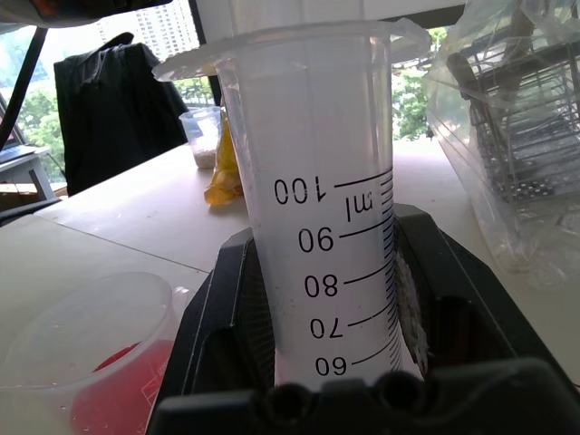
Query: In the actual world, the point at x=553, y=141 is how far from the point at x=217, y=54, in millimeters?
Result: 280mm.
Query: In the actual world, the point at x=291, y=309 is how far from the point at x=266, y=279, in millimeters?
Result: 9mm.
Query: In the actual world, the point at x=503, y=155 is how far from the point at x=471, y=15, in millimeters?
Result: 112mm.
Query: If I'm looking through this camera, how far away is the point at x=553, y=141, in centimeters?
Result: 25.6cm.
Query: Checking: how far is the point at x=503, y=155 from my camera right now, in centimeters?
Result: 27.5cm.
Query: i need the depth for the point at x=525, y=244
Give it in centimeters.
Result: 29.2cm.
